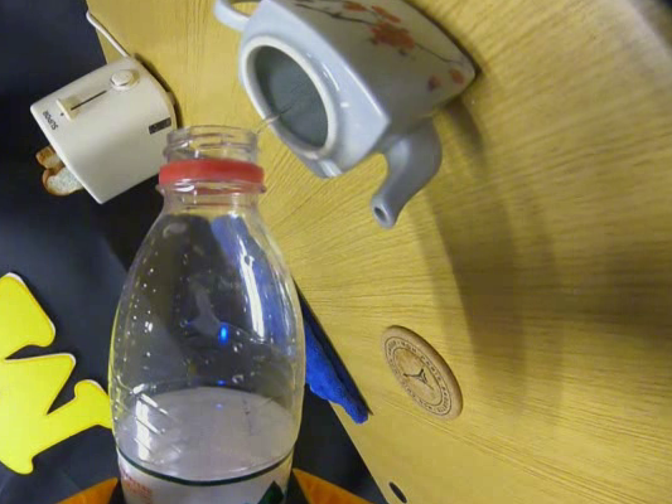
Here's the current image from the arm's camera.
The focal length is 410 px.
- camera distance: the spot at x=119, y=245 less than the spot at x=225, y=291?
- No.
- How much more depth does the spot at x=9, y=119 have than the spot at x=230, y=445 (cm)?
- 40.6cm.
- Is it the spot at x=196, y=384 or the spot at x=25, y=352 that's farther from the camera?
- The spot at x=25, y=352.
- Could you estimate how far the spot at x=276, y=308 is from the camera (cm)?
- 9.5cm.
- Please estimate how far the spot at x=25, y=352 lies from the spot at x=9, y=119. Report lengths in cm.
- 46.3cm.
- Between the spot at x=276, y=308 and the spot at x=196, y=384, what's the distance (cm)?
- 2.8cm.
